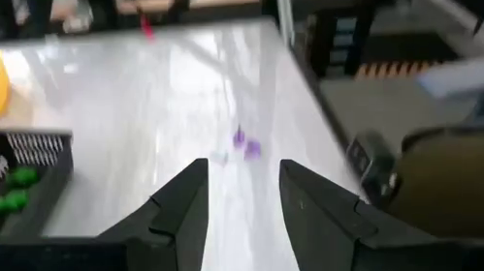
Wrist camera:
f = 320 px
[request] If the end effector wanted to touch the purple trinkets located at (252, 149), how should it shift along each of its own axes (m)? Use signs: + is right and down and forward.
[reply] [+0.037, +0.127, +0.283]
